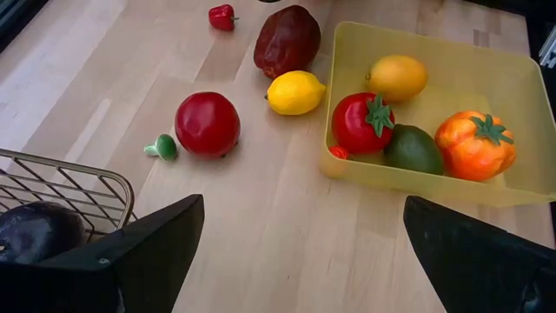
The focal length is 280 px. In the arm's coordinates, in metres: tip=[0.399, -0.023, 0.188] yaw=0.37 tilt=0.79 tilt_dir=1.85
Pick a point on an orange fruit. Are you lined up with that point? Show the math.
Orange fruit: pixel (397, 77)
Going straight down, the gripper lands at: (274, 260)
Error right in the picture ≈ 0.141 m
Error up in the picture ≈ 0.200 m
Picture right, in the arm's axes = (cos(yaw), sin(yaw)) = (cos(0.37), sin(0.37)) = (0.932, 0.362)
Picture up, in the arm's axes = (-sin(yaw), cos(yaw)) = (-0.362, 0.932)
Move = error right × picture right + error up × picture up = 0.141 × (0.932, 0.362) + 0.200 × (-0.362, 0.932) = (0.059, 0.237) m
Goal = tip + move = (0.399, -0.023) + (0.059, 0.237) = (0.458, 0.214) m
Distance to move = √(0.059² + 0.237²) = 0.244 m
Lined up (within 0.02 m)? 0.244 ≥ 0.02, so no
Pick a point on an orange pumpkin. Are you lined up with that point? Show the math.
Orange pumpkin: pixel (473, 143)
Going straight down, the gripper lands at: (274, 260)
Error right in the picture ≈ 0.208 m
Error up in the picture ≈ 0.112 m
Picture right, in the arm's axes = (cos(yaw), sin(yaw)) = (cos(0.37), sin(0.37)) = (0.932, 0.362)
Picture up, in the arm's axes = (-sin(yaw), cos(yaw)) = (-0.362, 0.932)
Move = error right × picture right + error up × picture up = 0.208 × (0.932, 0.362) + 0.112 × (-0.362, 0.932) = (0.153, 0.180) m
Goal = tip + move = (0.399, -0.023) + (0.153, 0.180) = (0.552, 0.157) m
Distance to move = √(0.153² + 0.180²) = 0.236 m
Lined up (within 0.02 m)? 0.236 ≥ 0.02, so no
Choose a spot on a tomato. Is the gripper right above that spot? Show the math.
Tomato: pixel (362, 122)
Going straight down, the gripper lands at: (274, 260)
Error right in the picture ≈ 0.085 m
Error up in the picture ≈ 0.128 m
Picture right, in the arm's axes = (cos(yaw), sin(yaw)) = (cos(0.37), sin(0.37)) = (0.932, 0.362)
Picture up, in the arm's axes = (-sin(yaw), cos(yaw)) = (-0.362, 0.932)
Move = error right × picture right + error up × picture up = 0.085 × (0.932, 0.362) + 0.128 × (-0.362, 0.932) = (0.033, 0.150) m
Goal = tip + move = (0.399, -0.023) + (0.033, 0.150) = (0.432, 0.127) m
Distance to move = √(0.033² + 0.150²) = 0.154 m
Lined up (within 0.02 m)? 0.154 ≥ 0.02, so no
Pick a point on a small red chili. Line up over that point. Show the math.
Small red chili: pixel (222, 16)
Going straight down, the gripper lands at: (274, 260)
Error right in the picture ≈ -0.076 m
Error up in the picture ≈ 0.313 m
Picture right, in the arm's axes = (cos(yaw), sin(yaw)) = (cos(0.37), sin(0.37)) = (0.932, 0.362)
Picture up, in the arm's axes = (-sin(yaw), cos(yaw)) = (-0.362, 0.932)
Move = error right × picture right + error up × picture up = -0.076 × (0.932, 0.362) + 0.313 × (-0.362, 0.932) = (-0.184, 0.264) m
Goal = tip + move = (0.399, -0.023) + (-0.184, 0.264) = (0.215, 0.241) m
Distance to move = √((-0.184)² + 0.264²) = 0.322 m
Lined up before moving (within 0.02 m)? 0.322 ≥ 0.02, so no
